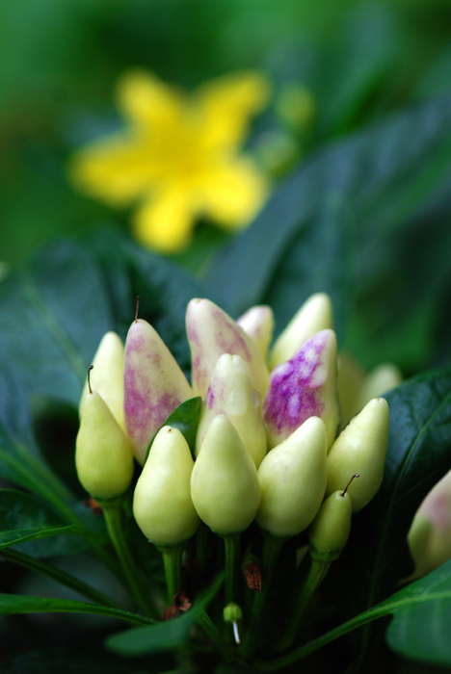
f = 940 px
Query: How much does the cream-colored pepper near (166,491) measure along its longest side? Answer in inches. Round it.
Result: 1
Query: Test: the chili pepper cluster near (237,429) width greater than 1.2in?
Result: yes
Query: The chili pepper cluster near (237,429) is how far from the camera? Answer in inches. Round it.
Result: 7
